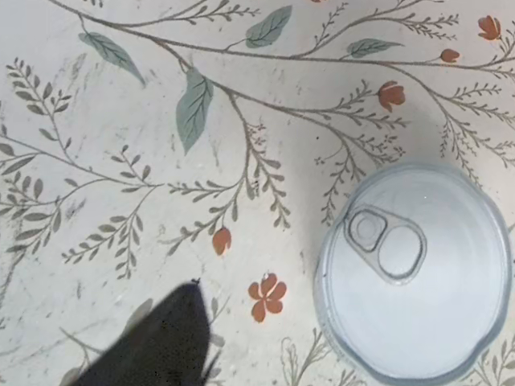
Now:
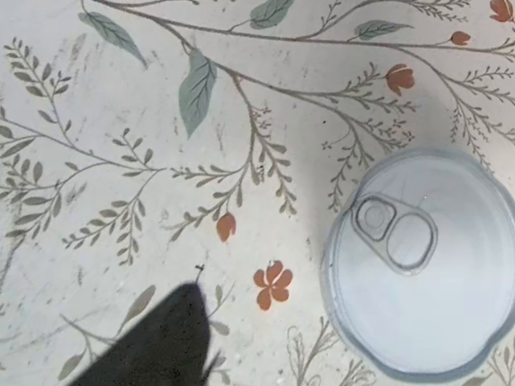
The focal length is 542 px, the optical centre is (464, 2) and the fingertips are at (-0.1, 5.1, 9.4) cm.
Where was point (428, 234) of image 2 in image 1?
[418, 245]
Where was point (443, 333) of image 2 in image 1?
[433, 340]
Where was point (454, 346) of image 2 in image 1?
[443, 353]
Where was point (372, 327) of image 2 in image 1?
[364, 335]
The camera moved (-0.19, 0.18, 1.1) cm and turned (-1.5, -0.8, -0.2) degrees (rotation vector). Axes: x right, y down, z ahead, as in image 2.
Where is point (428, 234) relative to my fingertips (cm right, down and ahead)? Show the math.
Match in image 1: (418, 245)
Lens distortion: small
With the camera's turn undone = (418, 245) rotated by (1.5, 0.8, 0.2) degrees = (425, 228)
Parallax in y = 228 - 234 = -6 px, too small to triangulate
Estimated depth: about 20.1 cm
Right of the camera: about -1.3 cm
Down from the camera: about 8.0 cm
From the fingertips = (right, down, depth) - fingertips = (-1.3, 8.0, 20.1) - (-0.1, 5.1, 9.4) = (-1.2, 2.9, 10.7) cm
Would the fingertips close on that exact spot? no
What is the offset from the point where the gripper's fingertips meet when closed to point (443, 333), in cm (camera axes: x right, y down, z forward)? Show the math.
Match in image 1: (433, 340)
Lens distortion: small
With the camera's turn undone = (433, 340) rotated by (1.5, 0.8, 0.2) degrees = (440, 320)
Parallax in y = 320 - 333 = -13 px
Pixels from centre = 320 - 2 = 318 px
Depth = (focal length * move down - pixels from centre * move ahead) / parallax = (542 * 0.18 - 318 * 1.1) / (-13) = (97.56 - 349.8) / (-13) = -252.24 / (-13) = 19.4 cm
Right of the camera: about -0.7 cm
Down from the camera: about 11.1 cm
From the fingertips = (right, down, depth) - fingertips = (-0.7, 11.1, 19.4) - (-0.1, 5.1, 9.4) = (-0.6, 6.0, 10.0) cm
Would the fingertips close on that exact spot? no
